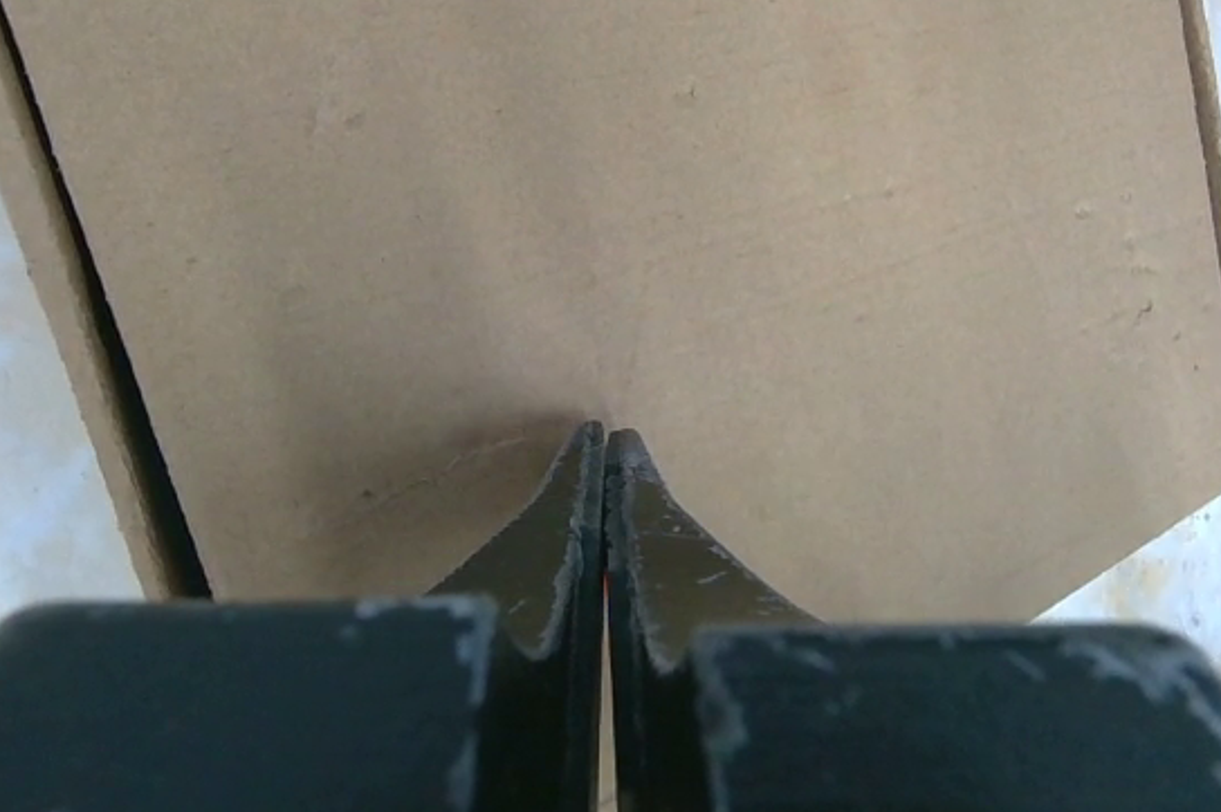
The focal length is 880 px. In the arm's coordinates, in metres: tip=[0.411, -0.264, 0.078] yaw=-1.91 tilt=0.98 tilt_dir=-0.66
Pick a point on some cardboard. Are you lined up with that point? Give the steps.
Cardboard: at (782, 142)
Where the gripper would land if lowered vertically: (597, 449)
Offset right in the image ≈ 0.039 m
Offset up in the image ≈ 0.059 m
Image right, in the arm's axes = (cos(yaw), sin(yaw)) = (cos(-1.91), sin(-1.91)) = (-0.333, -0.943)
Image up, in the arm's axes = (-sin(yaw), cos(yaw)) = (0.943, -0.333)
Move = offset right * image right + offset up * image up = 0.039 * (-0.333, -0.943) + 0.059 * (0.943, -0.333) = (0.043, -0.056) m
New position = tip + move = (0.411, -0.264) + (0.043, -0.056) = (0.454, -0.320) m
Length of the move = sqrt(0.043^2 + (-0.056)^2) = 0.071 m
Lined up (within 0.02 m)? 0.071 >= 0.02, so no
